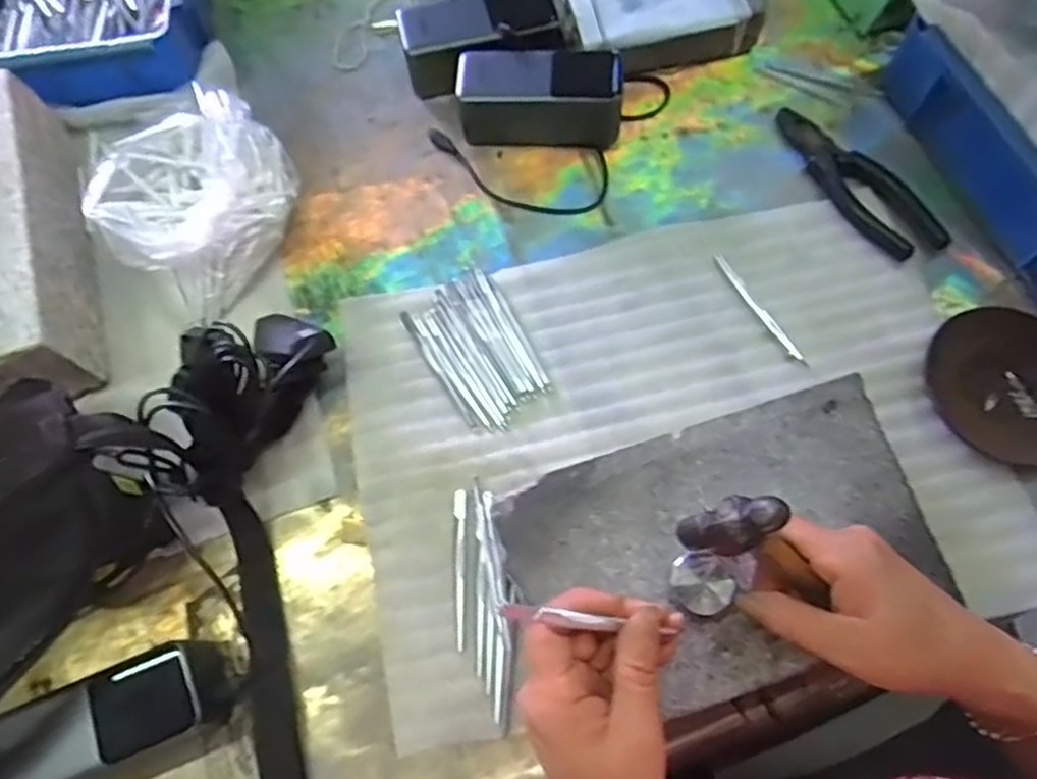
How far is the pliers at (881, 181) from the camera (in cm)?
54.4
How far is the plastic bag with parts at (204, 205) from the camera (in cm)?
52.1
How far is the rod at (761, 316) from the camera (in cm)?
51.4
